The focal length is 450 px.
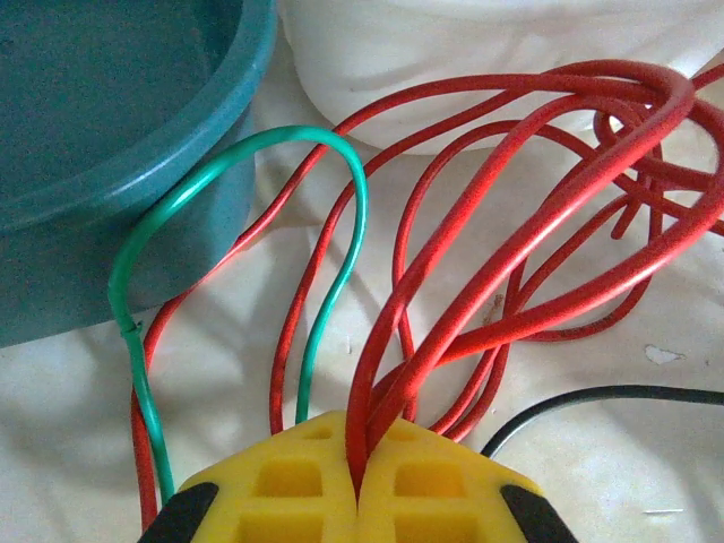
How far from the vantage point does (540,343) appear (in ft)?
0.416

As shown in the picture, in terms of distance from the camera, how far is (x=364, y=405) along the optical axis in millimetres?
67

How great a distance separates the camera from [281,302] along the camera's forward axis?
0.125 m

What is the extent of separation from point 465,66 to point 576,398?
91 millimetres

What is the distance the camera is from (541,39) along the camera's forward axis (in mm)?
95

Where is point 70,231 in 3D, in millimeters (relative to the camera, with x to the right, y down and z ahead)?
(-40, -6, 62)

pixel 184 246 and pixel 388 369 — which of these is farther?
pixel 388 369

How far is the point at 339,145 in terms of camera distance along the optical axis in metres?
0.099

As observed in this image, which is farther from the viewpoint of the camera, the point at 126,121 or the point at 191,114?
the point at 126,121

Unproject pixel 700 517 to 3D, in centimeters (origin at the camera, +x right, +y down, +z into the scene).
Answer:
(8.7, 6.1, 11.1)

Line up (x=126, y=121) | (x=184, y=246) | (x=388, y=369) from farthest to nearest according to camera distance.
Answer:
(x=126, y=121)
(x=388, y=369)
(x=184, y=246)

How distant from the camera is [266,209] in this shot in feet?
0.445

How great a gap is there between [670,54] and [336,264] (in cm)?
10.5

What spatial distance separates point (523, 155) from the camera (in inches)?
6.09

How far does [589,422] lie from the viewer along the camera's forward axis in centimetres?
11.9

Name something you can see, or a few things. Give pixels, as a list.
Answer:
- green cable (359, 179)

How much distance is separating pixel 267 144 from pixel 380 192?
0.211ft

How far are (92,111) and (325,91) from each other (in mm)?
77
